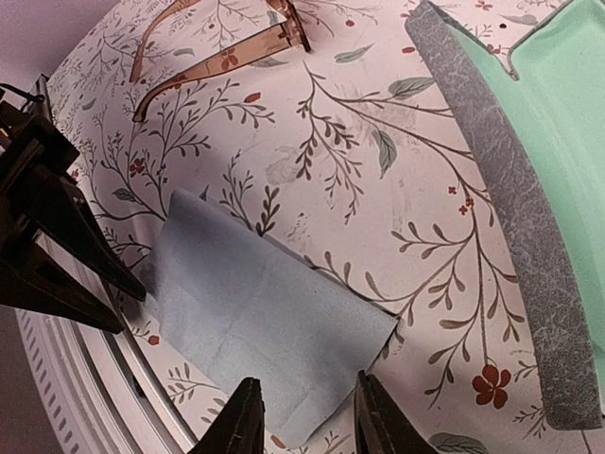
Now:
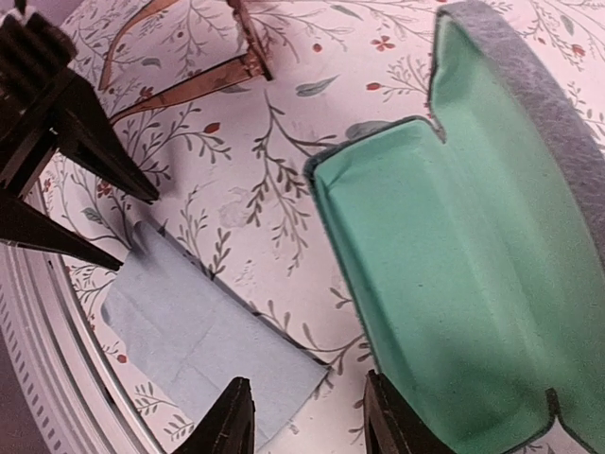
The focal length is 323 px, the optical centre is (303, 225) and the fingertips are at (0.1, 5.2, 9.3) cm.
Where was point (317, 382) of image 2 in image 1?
[385, 337]
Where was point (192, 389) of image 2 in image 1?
[237, 363]
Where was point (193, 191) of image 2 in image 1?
[236, 155]
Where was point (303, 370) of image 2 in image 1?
[368, 325]
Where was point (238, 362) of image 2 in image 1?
[292, 325]
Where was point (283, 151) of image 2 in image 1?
[328, 110]
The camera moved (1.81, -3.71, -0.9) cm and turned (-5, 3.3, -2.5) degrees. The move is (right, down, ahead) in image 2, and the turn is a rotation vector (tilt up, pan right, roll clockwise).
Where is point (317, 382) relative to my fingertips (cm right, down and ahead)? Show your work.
In image 1: (385, 337)
Lens distortion: too large to triangulate
Depth ≈ 13.8 cm
Right of the camera ≈ 0.6 cm
Down from the camera ≈ 7.3 cm
Offset = (right, down, depth) − fingertips = (0.6, 7.3, 13.8) − (0.1, 5.2, 9.3) = (0.5, 2.1, 4.5) cm
Would the fingertips close on that exact spot? no
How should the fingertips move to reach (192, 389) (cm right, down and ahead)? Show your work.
In image 1: (237, 363)
Lens distortion: too large to triangulate
Depth ≈ 15.2 cm
Right of the camera ≈ -6.0 cm
Down from the camera ≈ 8.9 cm
Offset = (right, down, depth) − fingertips = (-6.0, 8.9, 15.2) − (0.1, 5.2, 9.3) = (-6.1, 3.7, 5.9) cm
Would the fingertips close on that exact spot? no
